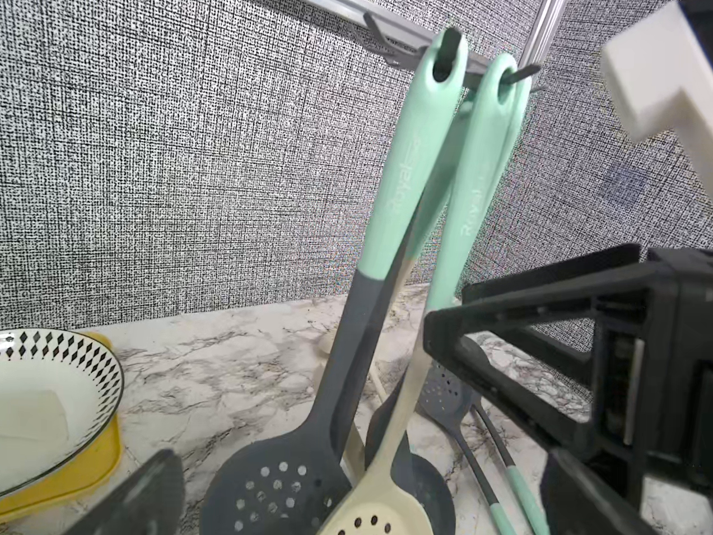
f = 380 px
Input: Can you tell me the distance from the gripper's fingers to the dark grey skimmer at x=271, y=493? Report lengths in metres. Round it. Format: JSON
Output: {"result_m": 0.18}
